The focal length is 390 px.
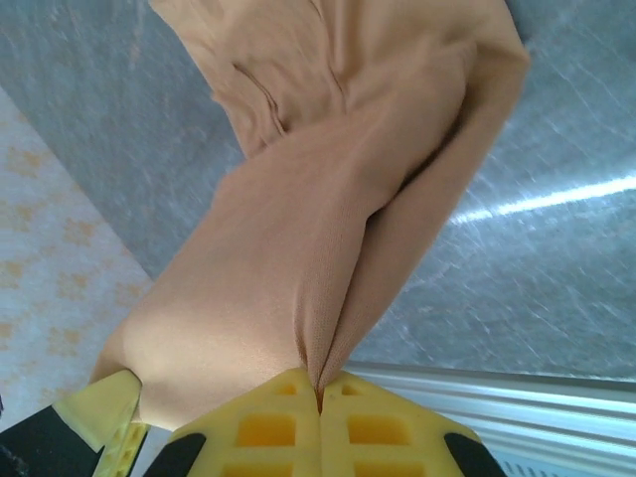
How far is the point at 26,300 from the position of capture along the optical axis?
617mm

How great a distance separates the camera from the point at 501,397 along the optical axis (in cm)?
32.7

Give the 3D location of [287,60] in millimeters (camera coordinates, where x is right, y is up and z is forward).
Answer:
(-23, 117, 258)

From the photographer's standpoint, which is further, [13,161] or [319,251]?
[13,161]

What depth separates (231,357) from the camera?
0.498ft

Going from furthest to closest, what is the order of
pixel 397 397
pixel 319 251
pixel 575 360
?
1. pixel 575 360
2. pixel 319 251
3. pixel 397 397

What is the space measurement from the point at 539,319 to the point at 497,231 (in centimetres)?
7.5

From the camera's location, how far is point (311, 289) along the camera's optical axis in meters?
0.099

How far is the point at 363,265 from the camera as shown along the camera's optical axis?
0.116 meters

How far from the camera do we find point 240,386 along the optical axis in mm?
149

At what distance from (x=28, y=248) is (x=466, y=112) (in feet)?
2.338

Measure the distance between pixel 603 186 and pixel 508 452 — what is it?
0.918ft

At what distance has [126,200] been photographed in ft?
1.857

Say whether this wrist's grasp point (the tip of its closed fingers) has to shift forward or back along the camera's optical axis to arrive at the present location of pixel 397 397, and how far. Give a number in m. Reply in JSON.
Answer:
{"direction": "back", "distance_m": 0.020}

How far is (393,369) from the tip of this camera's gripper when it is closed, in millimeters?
341

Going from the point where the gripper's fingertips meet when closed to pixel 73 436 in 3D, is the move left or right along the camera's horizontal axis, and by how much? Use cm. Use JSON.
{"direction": "left", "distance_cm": 12.6}

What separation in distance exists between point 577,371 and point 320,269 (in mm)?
267

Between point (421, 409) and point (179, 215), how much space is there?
47.5 centimetres

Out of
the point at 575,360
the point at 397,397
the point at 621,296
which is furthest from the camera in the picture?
the point at 575,360

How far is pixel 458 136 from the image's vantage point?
0.604ft

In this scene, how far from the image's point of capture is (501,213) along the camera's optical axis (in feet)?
0.793

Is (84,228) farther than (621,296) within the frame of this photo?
Yes

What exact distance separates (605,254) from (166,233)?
0.506m

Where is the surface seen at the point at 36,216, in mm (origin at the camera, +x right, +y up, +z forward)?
(-481, 32, 647)

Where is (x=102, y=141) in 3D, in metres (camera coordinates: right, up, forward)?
(-0.287, 0.123, 0.505)

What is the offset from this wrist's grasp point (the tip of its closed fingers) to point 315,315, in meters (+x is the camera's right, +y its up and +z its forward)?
(-0.002, 0.016, 0.001)

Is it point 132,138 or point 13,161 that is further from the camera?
point 13,161
